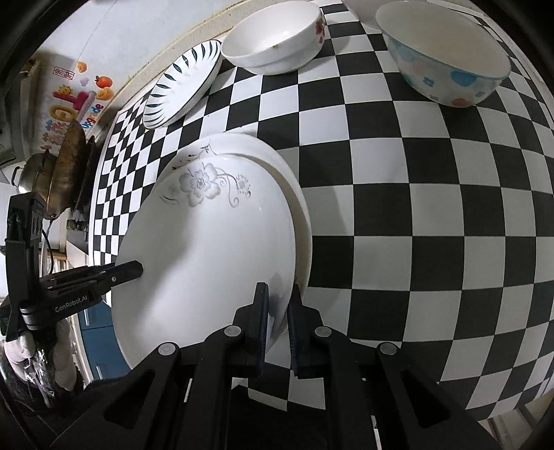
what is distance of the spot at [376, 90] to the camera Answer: 13.7 cm.
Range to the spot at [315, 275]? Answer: 15.4 cm.
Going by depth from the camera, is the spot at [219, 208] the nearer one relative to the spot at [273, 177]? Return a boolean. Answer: False
